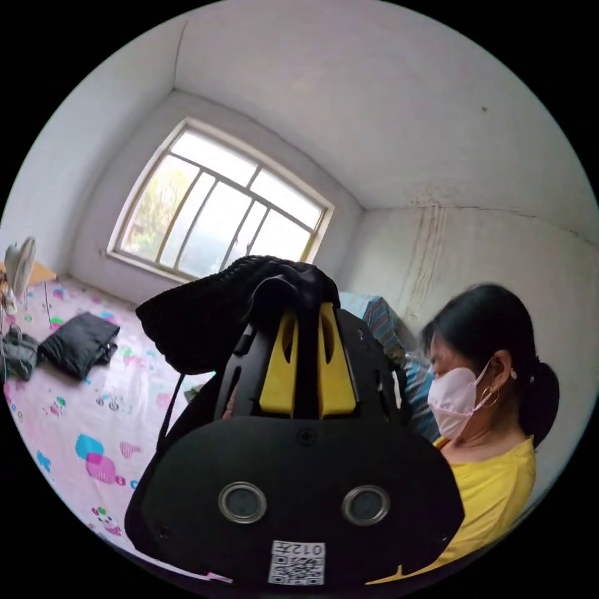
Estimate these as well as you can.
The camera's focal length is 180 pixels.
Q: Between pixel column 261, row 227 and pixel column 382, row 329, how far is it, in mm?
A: about 2303 mm
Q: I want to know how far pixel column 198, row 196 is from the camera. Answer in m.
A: about 1.963 m
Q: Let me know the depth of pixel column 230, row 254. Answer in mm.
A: about 2441 mm
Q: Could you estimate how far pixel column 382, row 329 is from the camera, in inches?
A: about 69.2 in
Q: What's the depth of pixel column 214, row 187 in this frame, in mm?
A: about 2047 mm
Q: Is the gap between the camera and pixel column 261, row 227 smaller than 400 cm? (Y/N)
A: Y
